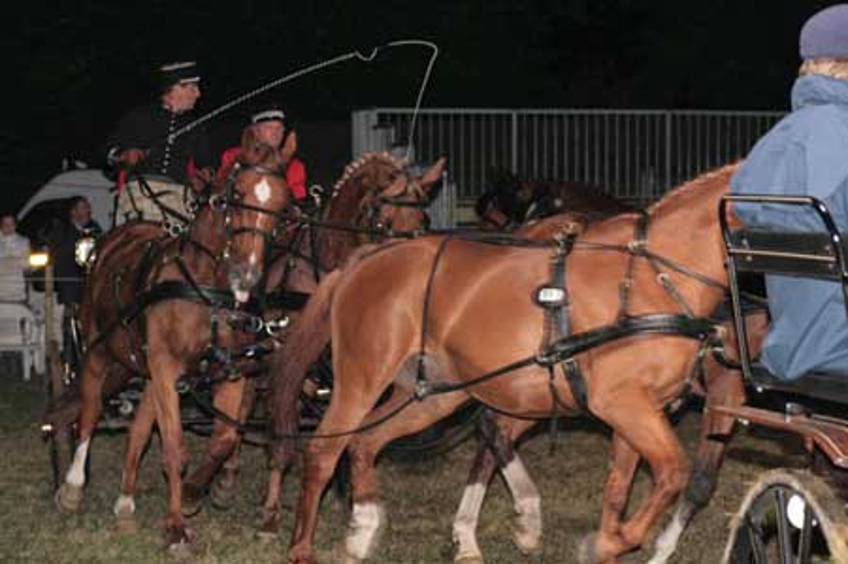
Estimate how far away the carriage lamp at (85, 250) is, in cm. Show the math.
Edge pixels: (86, 237), (83, 267)
Actual span ≈ 19.0 cm
Apparent span = √((86 − 83)² + (267 − 237)²) = 30 px
Focal length ≈ 2340 px
Depth = focal length × actual span ÷ apparent span = 2340 × 19.0 ÷ 30 = 1482.0 cm
